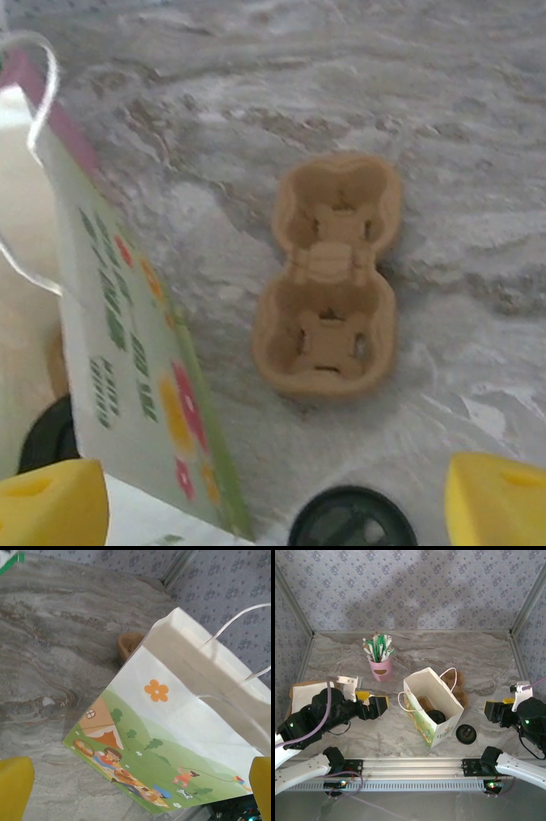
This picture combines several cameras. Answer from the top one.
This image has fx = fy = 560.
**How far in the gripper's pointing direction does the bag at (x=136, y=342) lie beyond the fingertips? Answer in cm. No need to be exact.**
Estimated 17 centimeters.

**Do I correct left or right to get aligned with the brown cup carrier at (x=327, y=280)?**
Easy: right.

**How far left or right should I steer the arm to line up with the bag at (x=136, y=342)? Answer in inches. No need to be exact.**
Something like 3 inches to the left.

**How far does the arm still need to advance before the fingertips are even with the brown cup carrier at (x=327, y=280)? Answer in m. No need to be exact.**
0.32 meters along the approach axis.

